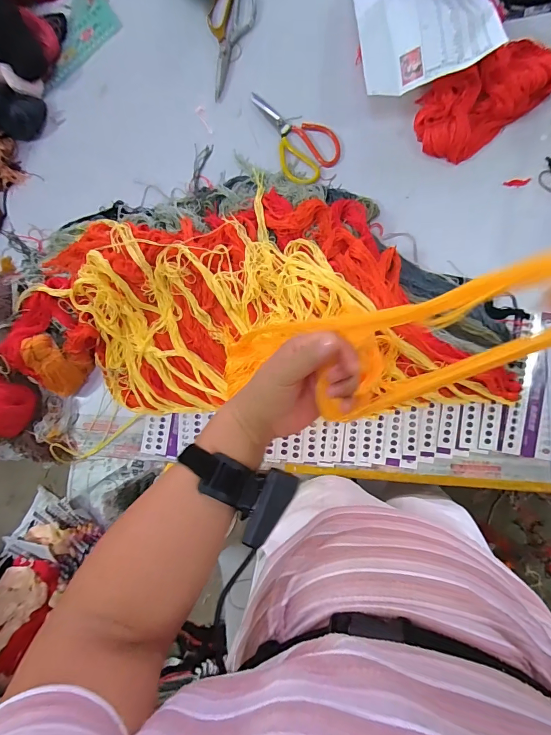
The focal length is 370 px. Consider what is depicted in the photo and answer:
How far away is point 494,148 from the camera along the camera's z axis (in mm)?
644

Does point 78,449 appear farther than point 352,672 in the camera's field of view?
Yes

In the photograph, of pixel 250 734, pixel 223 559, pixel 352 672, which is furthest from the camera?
pixel 223 559

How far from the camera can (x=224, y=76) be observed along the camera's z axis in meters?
0.716

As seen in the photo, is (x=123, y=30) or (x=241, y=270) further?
(x=123, y=30)

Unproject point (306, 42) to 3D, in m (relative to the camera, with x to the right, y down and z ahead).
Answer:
(0.058, -0.606, 0.694)

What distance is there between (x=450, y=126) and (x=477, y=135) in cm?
5.4

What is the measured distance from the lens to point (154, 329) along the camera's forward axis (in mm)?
671

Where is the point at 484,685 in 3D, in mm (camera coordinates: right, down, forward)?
(121, 183, 215)

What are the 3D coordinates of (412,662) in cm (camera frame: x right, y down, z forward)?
(8.3, 17.9, 22.5)

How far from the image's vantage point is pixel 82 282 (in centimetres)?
63.9

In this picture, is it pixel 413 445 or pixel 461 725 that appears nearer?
pixel 461 725

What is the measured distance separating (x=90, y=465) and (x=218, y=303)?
1007 mm

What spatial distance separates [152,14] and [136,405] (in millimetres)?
767

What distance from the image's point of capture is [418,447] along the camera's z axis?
64.8cm

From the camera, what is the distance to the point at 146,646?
263 millimetres

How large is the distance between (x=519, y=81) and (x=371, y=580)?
75.3 cm

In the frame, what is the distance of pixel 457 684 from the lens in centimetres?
21.2

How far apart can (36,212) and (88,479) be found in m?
0.940

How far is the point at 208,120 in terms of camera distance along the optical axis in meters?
0.721

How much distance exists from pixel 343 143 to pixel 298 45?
0.685 ft

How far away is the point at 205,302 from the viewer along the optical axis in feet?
2.126

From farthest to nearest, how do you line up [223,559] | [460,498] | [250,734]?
1. [460,498]
2. [223,559]
3. [250,734]
